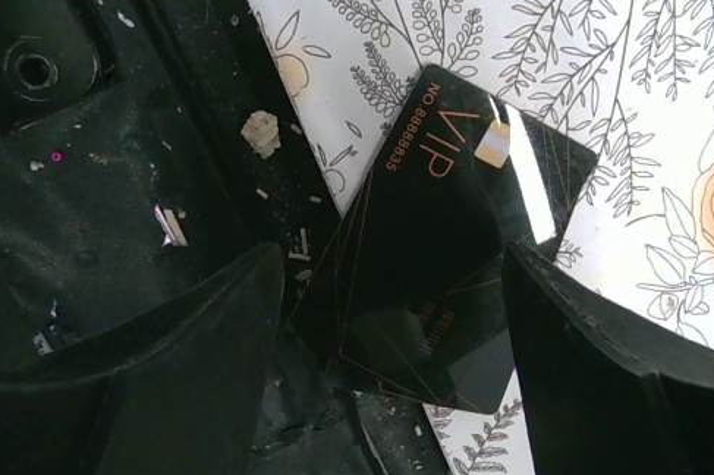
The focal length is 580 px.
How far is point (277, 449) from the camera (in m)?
0.173
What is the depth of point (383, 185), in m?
0.151
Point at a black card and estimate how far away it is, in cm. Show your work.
Pixel: (400, 308)
Edge pixels: (379, 392), (520, 111)
Span in pixels = √((520 - 379)² + (392 - 111)²) = 314 px
Physical span ≈ 9.0 cm
Distance = focal length × physical span / span in pixels = 580 × 9.0 / 314 = 16.6 cm
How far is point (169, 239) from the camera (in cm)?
15.5
